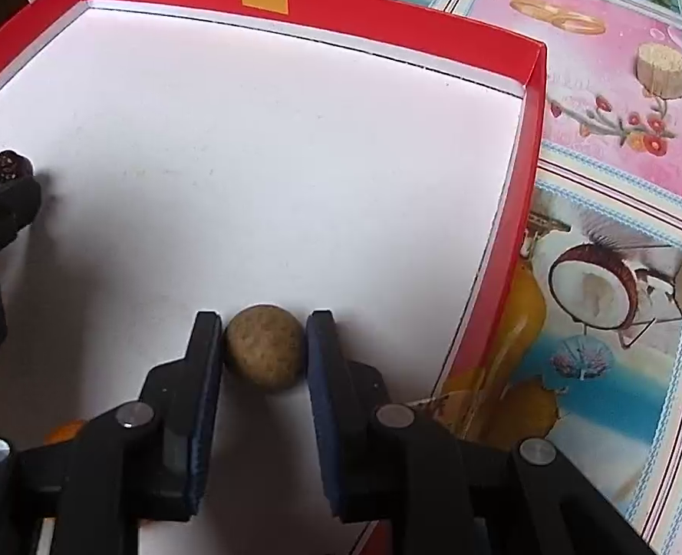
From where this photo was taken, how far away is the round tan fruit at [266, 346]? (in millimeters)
about 113 mm
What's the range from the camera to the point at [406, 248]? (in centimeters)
about 14.5 cm
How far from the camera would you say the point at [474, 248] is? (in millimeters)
about 144 mm
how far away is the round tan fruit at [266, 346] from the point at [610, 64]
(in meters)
about 0.198 m
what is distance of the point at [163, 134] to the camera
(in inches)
about 6.6 in
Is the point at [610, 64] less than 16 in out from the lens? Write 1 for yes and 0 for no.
1
